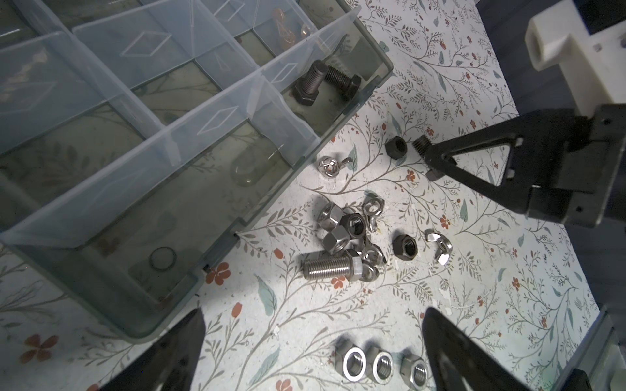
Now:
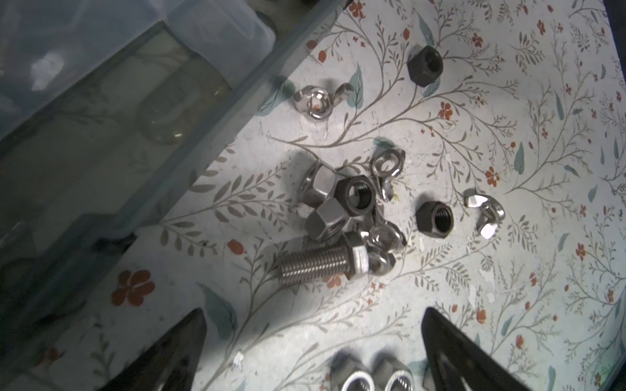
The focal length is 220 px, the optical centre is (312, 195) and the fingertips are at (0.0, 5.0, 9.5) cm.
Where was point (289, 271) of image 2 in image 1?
[313, 271]
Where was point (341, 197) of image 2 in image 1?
[345, 226]
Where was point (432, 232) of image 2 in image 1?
[403, 255]
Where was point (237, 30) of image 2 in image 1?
[290, 123]
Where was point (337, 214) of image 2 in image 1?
[344, 235]
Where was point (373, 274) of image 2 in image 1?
[365, 280]
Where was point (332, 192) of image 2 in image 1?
[339, 222]
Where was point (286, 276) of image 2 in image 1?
[311, 274]
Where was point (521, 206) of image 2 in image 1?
[467, 244]
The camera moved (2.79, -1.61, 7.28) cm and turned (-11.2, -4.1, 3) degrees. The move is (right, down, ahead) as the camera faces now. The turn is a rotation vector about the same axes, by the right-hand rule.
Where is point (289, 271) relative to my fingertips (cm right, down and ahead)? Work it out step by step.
In image 1: (313, 271)
Lens distortion: small
With the camera's turn undone = (313, 271) rotated by (11.2, 4.1, -3) degrees = (331, 225)
Parallax in y = 225 - 271 = -46 px
Pixels from centre = 225 - 195 = 30 px
Depth = (focal length * move down - pixels from centre * move ahead) / parallax = (220 * (-1.61) - 30 * 7.28) / (-46) = (-354.2 - 218.4) / (-46) = -572.6 / (-46) = 12.4 cm
Right of the camera ~ -1.3 cm
Down from the camera ~ 4.1 cm
Offset = (right, down, depth) - fingertips = (-1.3, 4.1, 12.4) - (0.0, 5.0, 9.5) = (-1.3, -0.9, 2.9) cm
Between the fingers? no
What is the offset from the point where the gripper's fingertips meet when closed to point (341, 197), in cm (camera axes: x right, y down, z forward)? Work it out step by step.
In image 1: (345, 226)
Lens distortion: small
With the camera's turn undone = (345, 226) rotated by (11.2, 4.1, -3) degrees = (361, 181)
Parallax in x = 361 - 341 = 20 px
Pixels from centre = 361 - 312 = 49 px
Depth = (focal length * move right - pixels from centre * move ahead) / parallax = (220 * 2.79 - 49 * 7.28) / 20 = (613.8 - 356.72) / 20 = 257.08 / 20 = 12.9 cm
Right of the camera = (x - centre x) * depth / focal length = (341 - 312) * 12.9 / 220 = 1.7 cm
Down from the camera = (y - centre y) * depth / focal length = (197 - 195) * 12.9 / 220 = 0.1 cm
Offset = (right, down, depth) - fingertips = (1.7, 0.1, 12.9) - (0.0, 5.0, 9.5) = (1.7, -4.9, 3.4) cm
Between the fingers? no
